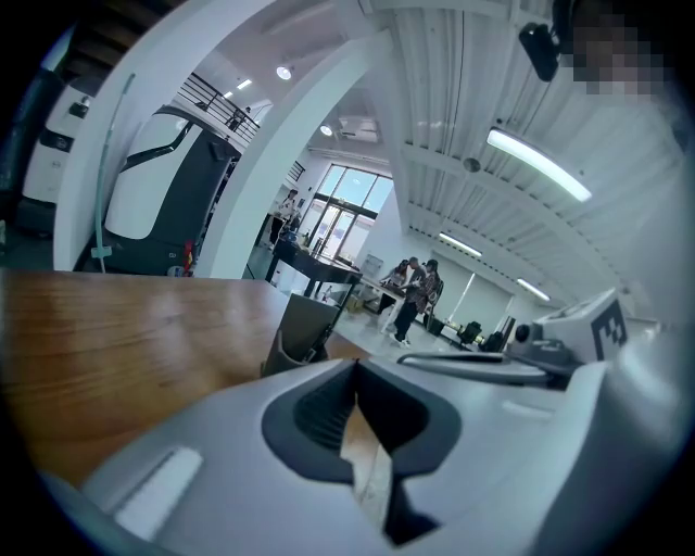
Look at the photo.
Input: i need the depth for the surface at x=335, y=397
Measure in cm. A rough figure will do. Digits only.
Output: 8
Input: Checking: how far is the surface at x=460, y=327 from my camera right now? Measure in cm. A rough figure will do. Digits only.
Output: 431
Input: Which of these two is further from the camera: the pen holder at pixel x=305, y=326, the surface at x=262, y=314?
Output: surface at x=262, y=314
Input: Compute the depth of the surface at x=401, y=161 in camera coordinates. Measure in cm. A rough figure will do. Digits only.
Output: 209
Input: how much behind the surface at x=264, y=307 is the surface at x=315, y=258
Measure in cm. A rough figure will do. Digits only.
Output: 68
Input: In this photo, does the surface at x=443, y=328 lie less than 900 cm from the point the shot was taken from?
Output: Yes.
